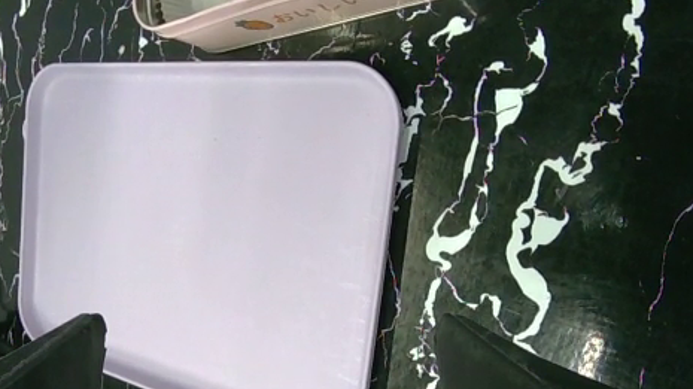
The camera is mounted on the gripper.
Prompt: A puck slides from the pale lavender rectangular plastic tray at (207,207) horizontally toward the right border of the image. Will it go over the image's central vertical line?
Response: yes

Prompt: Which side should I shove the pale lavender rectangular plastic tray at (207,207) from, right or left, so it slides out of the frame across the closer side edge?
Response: right

